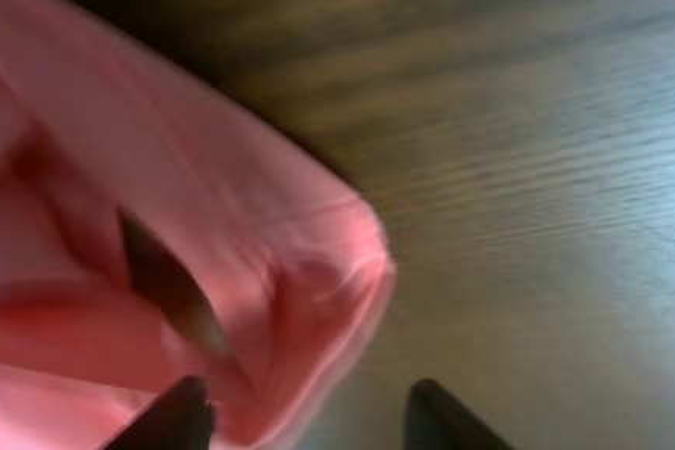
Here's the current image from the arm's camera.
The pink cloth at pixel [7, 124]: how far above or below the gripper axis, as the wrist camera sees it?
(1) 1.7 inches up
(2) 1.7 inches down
(1)
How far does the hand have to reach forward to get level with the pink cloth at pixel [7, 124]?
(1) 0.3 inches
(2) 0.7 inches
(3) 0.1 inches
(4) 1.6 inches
(4)
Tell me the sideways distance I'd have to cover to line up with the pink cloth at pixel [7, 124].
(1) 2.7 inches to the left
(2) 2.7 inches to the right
(1)
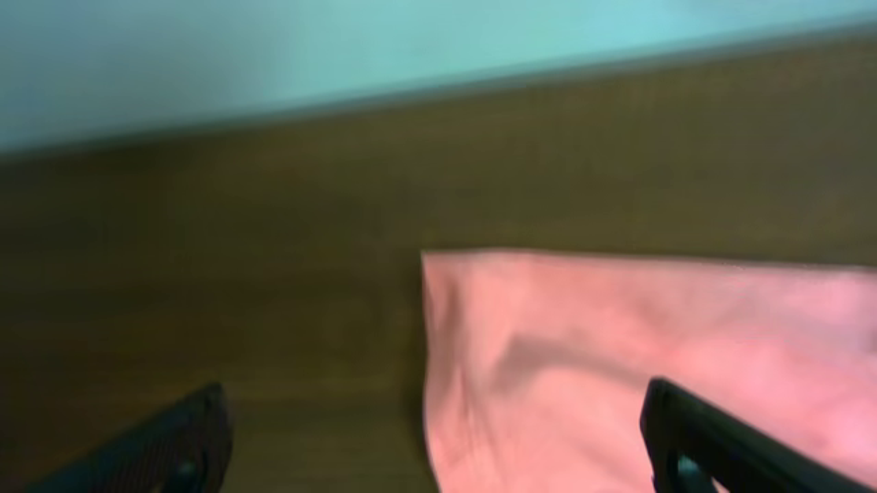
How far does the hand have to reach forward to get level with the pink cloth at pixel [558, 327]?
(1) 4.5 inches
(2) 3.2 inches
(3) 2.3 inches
(2)
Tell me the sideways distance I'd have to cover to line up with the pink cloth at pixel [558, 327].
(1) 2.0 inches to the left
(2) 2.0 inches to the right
(2)
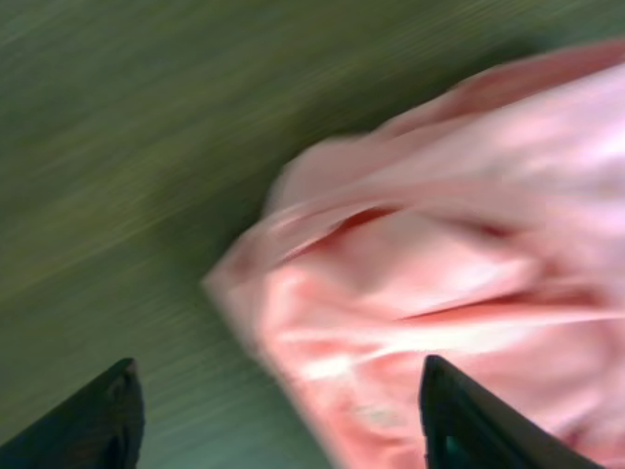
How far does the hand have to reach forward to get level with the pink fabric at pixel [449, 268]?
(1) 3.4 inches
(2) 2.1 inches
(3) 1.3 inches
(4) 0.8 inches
(2)
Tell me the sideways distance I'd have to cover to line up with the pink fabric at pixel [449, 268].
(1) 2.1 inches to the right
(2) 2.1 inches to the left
(1)
